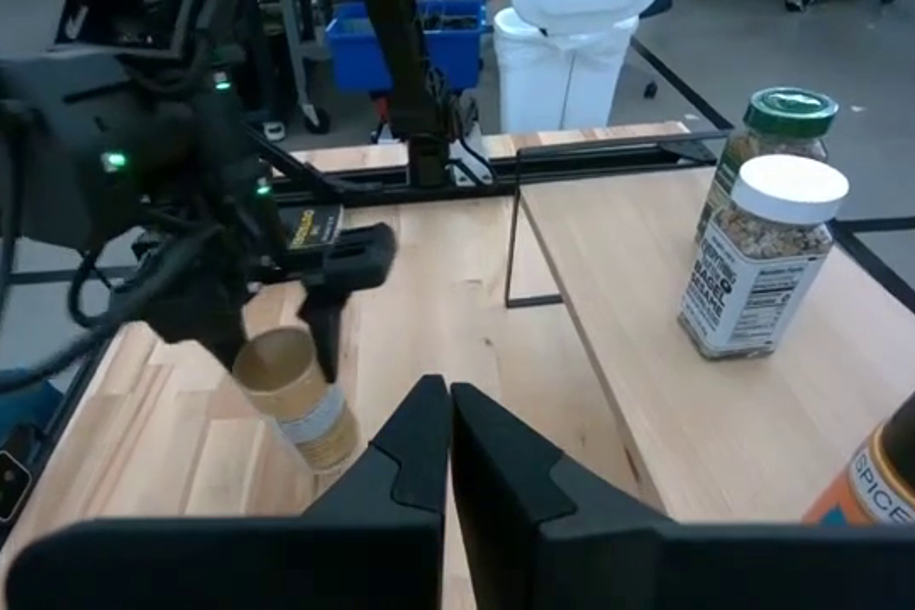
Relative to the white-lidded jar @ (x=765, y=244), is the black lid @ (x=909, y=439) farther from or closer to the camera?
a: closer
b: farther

a

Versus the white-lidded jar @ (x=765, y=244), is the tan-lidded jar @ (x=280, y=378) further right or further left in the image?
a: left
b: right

a

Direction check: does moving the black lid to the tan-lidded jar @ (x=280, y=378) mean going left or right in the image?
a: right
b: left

b

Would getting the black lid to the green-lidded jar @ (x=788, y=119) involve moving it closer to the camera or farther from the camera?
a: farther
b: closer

a

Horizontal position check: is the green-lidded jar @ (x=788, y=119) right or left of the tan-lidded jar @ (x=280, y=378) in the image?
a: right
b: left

a

